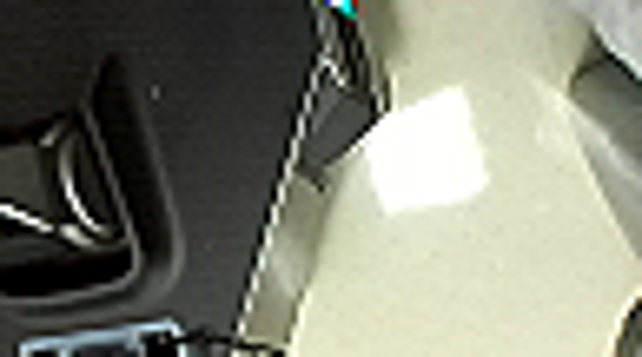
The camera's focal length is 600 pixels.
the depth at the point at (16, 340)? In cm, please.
About 65.9 cm.
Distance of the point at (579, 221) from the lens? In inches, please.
About 32.0 in.
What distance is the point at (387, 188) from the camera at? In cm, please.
About 85.5 cm.
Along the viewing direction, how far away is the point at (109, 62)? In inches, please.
About 22.4 in.
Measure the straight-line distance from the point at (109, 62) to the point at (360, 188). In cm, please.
About 41.5 cm.
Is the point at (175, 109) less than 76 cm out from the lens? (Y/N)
Y.
